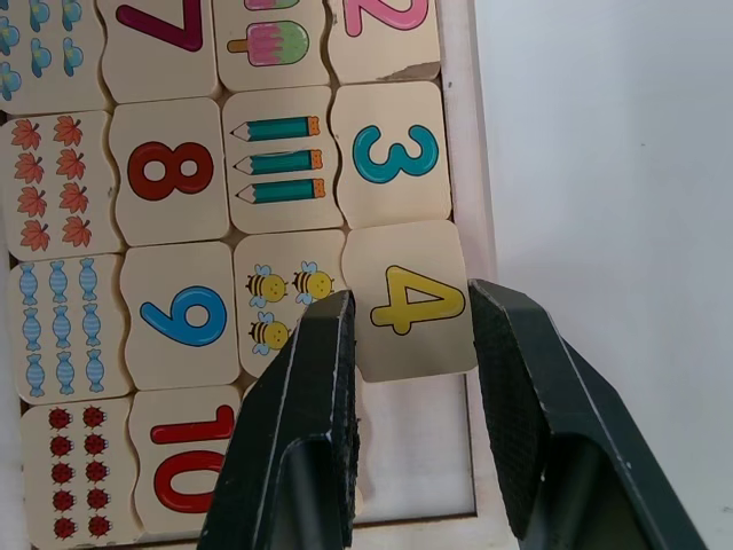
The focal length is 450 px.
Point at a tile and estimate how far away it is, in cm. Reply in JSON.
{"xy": [278, 140], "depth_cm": 11.0}
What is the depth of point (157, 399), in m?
0.111
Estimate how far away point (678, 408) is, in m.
0.116
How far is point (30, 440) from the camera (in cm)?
11.2
